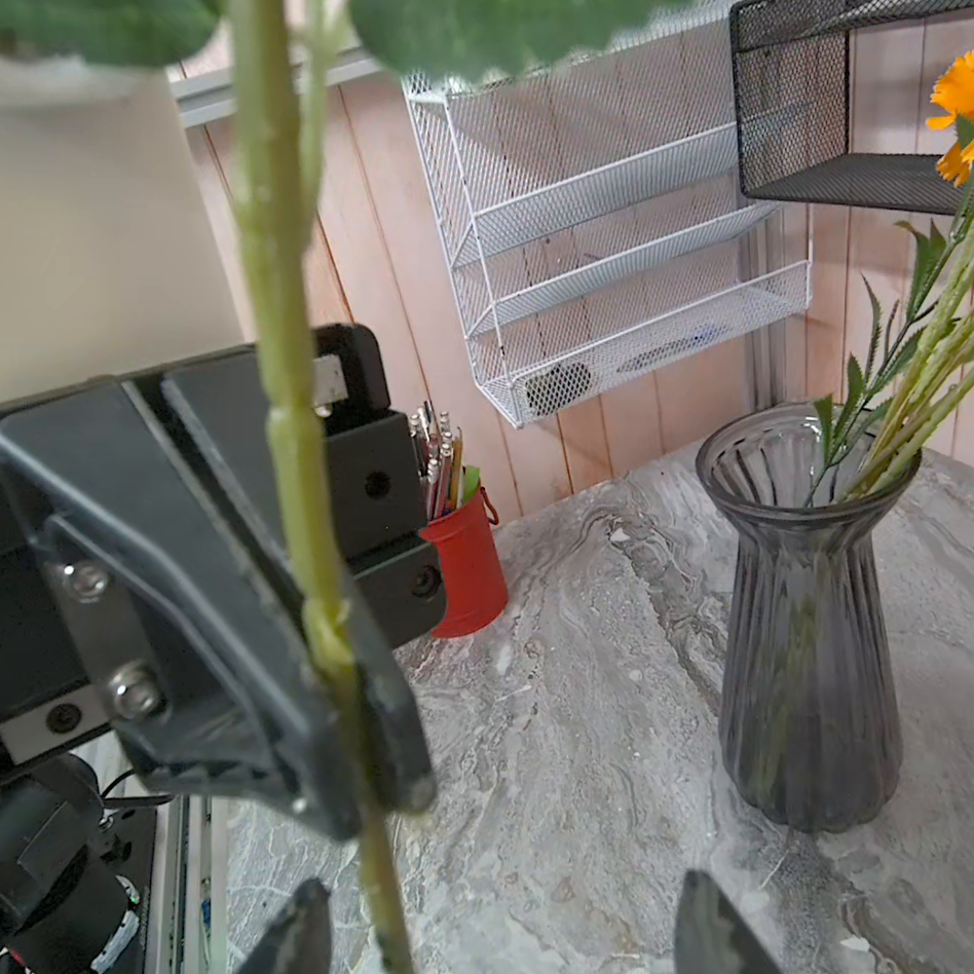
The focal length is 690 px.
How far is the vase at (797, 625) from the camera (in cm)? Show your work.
Real size ≈ 21.9 cm
Edge pixels: (786, 824), (810, 410)
Apparent size = √((810 - 786)² + (824 - 410)²) = 415 px
Depth = focal length · real size / apparent size = 690 · 21.9 / 415 = 36.4 cm
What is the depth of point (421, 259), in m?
0.68
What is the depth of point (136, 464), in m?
0.10
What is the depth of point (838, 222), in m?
0.69
